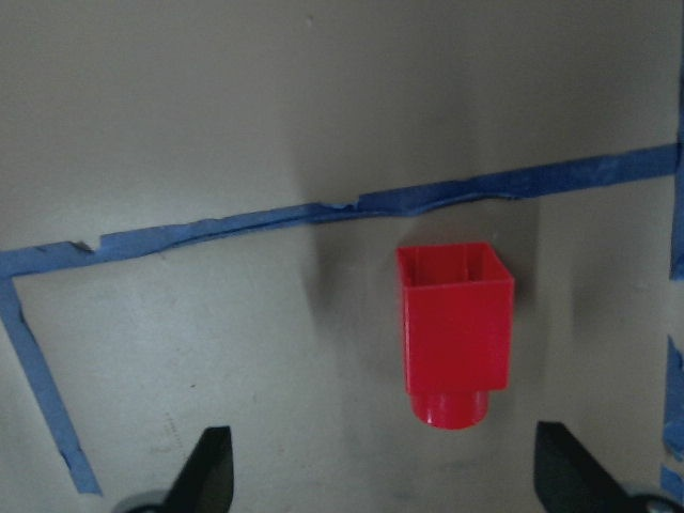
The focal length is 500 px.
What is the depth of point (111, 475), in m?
0.208
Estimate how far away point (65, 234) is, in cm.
17.2
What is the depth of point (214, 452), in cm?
12.8
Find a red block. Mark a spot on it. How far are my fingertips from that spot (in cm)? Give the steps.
Where the fingertips would meet: pixel (380, 435), depth ≈ 16.0 cm
Red block: pixel (456, 285), depth ≈ 14.1 cm
Forward = object depth − fingertip depth = 14.1 − 16.0 = -1.9 cm
Right of the fingertips ≈ 2.0 cm
Down from the fingertips ≈ -4.9 cm
Distance = √(forward² + right² + down²) = √((-1.9)² + 2.0² + (-4.9)²) = 5.6 cm
